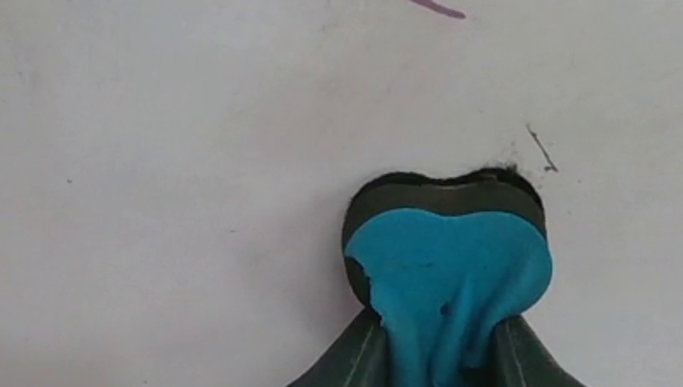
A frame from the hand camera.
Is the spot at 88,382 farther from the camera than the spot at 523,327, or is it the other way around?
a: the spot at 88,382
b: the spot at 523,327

a

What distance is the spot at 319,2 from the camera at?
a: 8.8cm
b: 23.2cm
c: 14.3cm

c

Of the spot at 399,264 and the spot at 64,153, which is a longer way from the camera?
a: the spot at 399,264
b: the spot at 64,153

b

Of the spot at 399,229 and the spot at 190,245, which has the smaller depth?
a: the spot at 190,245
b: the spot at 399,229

b

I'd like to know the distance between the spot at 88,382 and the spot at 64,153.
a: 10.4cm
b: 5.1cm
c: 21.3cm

b

